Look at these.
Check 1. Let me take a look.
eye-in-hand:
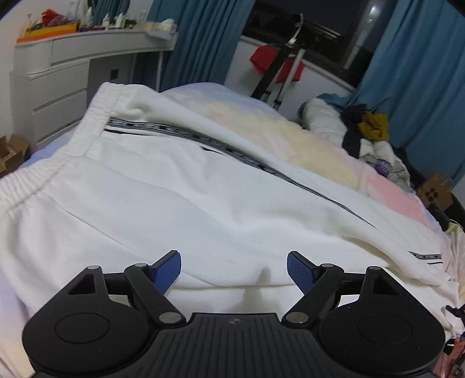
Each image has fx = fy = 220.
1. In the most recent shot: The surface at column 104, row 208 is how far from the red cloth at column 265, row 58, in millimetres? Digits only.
1505
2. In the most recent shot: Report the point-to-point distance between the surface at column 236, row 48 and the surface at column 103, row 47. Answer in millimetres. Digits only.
1068
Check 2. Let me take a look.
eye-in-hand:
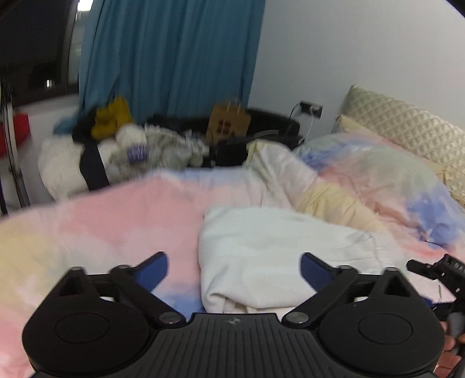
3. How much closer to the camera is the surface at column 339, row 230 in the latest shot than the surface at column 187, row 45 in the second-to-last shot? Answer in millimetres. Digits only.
1104
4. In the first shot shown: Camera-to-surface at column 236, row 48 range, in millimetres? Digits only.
1480
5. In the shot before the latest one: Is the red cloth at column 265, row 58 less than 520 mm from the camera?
no
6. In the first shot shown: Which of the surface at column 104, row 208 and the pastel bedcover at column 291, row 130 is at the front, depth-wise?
surface at column 104, row 208
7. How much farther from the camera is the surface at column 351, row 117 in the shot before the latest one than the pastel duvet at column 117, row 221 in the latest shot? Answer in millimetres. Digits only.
754
